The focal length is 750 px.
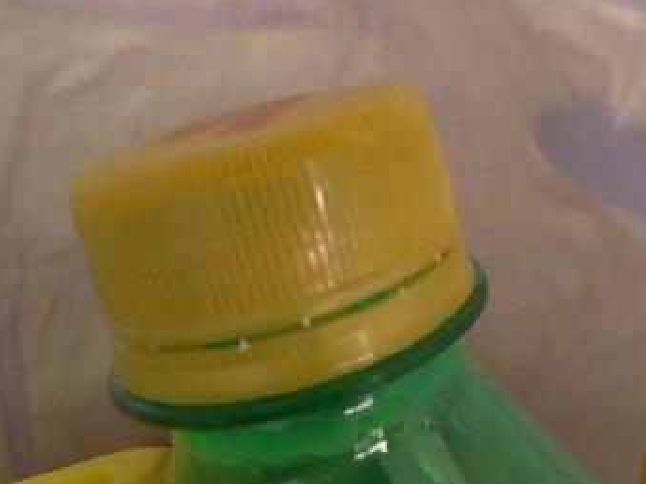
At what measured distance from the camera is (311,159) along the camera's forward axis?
0.231ft

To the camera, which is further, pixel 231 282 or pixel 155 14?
pixel 155 14

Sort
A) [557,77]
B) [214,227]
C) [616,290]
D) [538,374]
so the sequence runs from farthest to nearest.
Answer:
1. [538,374]
2. [616,290]
3. [557,77]
4. [214,227]

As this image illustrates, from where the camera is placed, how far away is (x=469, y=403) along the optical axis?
0.257 feet

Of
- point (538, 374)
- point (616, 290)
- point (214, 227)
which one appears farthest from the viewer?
point (538, 374)

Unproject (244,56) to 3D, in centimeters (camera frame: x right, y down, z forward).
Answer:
(-1.9, -4.6, 18.6)

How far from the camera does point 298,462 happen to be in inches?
2.94

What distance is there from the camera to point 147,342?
0.254 ft

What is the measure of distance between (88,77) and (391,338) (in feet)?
0.434

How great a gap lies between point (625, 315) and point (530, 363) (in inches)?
1.72

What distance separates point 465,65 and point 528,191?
4.3cm

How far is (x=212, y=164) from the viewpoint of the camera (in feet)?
0.230

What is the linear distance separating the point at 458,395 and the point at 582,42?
0.114m

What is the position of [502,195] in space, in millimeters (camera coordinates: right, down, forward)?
(51, -13, 210)

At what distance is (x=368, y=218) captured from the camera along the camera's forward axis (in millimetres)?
73

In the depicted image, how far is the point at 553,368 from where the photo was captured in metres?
0.235

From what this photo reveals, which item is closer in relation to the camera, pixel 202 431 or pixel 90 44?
pixel 202 431

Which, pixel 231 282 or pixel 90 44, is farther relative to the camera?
pixel 90 44

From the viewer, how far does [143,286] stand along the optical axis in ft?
0.248

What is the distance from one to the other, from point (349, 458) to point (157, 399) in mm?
20

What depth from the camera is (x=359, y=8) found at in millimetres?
177

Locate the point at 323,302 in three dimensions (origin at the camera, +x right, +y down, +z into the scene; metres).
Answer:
(0.000, 0.006, 0.071)
